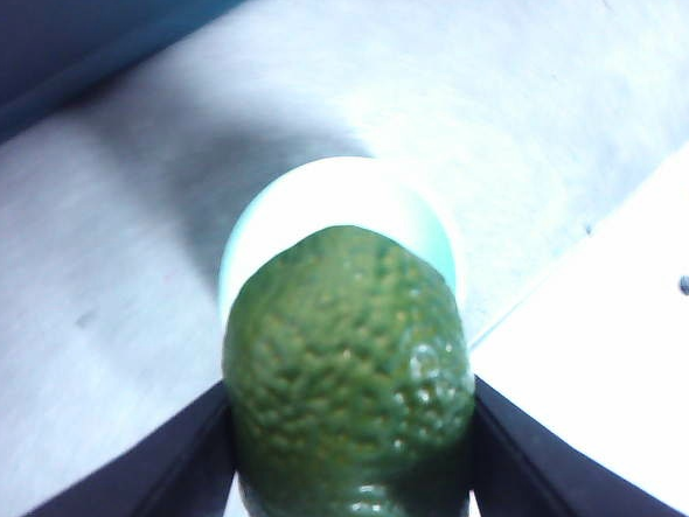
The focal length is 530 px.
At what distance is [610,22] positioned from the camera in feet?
1.24

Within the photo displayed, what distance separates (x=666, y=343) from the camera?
39.3 cm

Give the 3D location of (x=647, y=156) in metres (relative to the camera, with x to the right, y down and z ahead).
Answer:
(0.224, -0.075, 0.390)

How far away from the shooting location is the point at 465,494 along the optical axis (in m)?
0.10

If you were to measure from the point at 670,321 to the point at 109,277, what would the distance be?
1.260ft

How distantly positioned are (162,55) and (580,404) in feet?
1.11

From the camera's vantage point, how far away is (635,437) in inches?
15.10

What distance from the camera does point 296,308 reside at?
0.09 m

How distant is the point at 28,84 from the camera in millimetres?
246

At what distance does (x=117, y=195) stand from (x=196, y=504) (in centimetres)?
20.4

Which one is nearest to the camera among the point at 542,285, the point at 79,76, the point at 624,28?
the point at 79,76

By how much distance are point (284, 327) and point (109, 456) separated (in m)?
0.22

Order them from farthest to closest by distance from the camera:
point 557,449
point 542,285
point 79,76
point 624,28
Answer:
point 624,28, point 542,285, point 79,76, point 557,449

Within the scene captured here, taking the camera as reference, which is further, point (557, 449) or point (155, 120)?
point (155, 120)

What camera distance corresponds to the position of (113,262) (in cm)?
26.2

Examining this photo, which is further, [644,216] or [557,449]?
[644,216]

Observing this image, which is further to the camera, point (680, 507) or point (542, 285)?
point (680, 507)

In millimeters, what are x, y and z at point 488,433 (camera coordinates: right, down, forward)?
(26, 32, 96)

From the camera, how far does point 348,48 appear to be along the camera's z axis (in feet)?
1.00

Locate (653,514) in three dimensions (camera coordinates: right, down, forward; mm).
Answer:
(40, 33, 68)

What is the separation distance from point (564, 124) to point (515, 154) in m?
0.05

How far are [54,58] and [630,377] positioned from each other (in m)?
0.41

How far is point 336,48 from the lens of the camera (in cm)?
30.3
